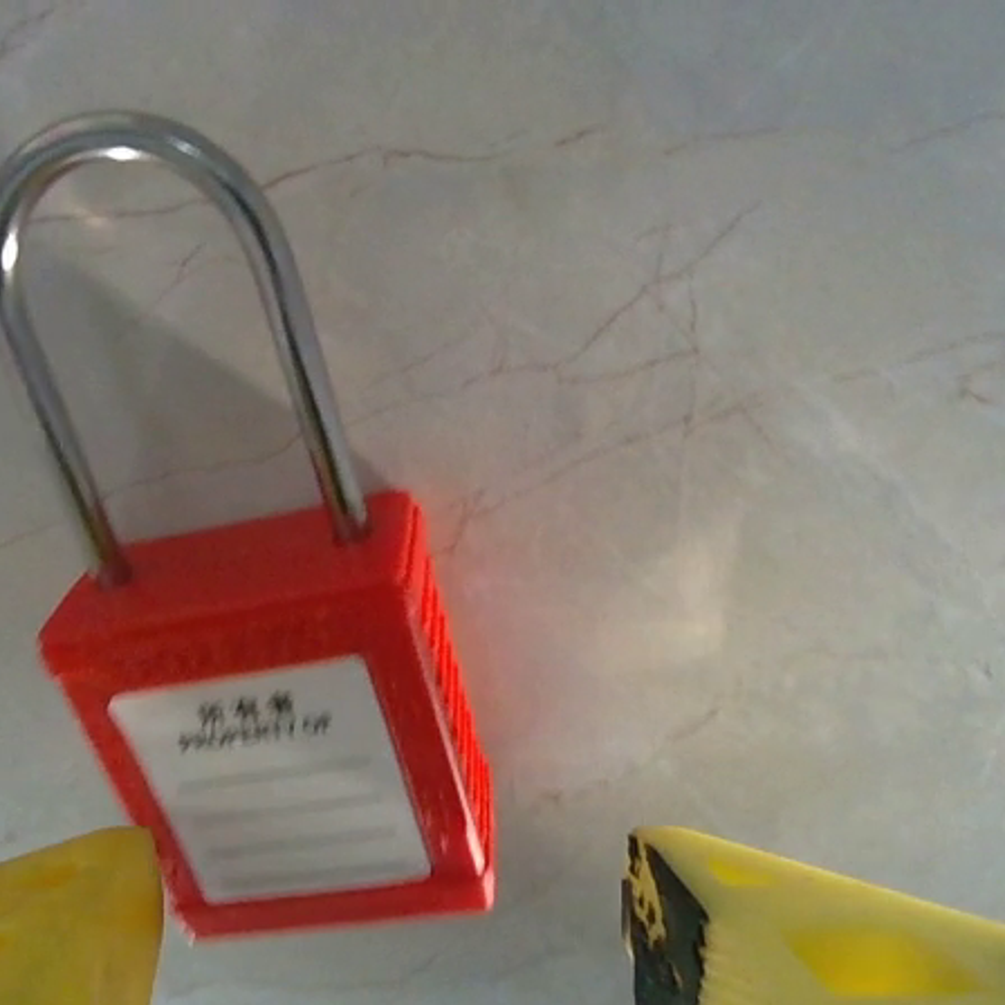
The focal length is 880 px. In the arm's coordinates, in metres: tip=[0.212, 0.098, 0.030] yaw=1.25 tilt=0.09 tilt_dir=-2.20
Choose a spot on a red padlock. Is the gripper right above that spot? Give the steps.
Red padlock: at (279, 723)
Where the gripper would land: (391, 854)
Error right in the picture: about -0.011 m
Error up in the picture: about 0.017 m
Picture right, in the arm's axes = (cos(yaw), sin(yaw)) = (cos(1.25), sin(1.25)) = (0.315, 0.949)
Picture up, in the arm's axes = (-sin(yaw), cos(yaw)) = (-0.949, 0.315)
Move = error right * picture right + error up * picture up = -0.011 * (0.315, 0.949) + 0.017 * (-0.949, 0.315) = (-0.020, -0.005) m
Target = tip + move = (0.212, 0.098) + (-0.020, -0.005) = (0.192, 0.093) m
Length of the move = sqrt((-0.020)^2 + (-0.005)^2) = 0.021 m
Lined up (within 0.02 m)? 0.021 >= 0.02, so no
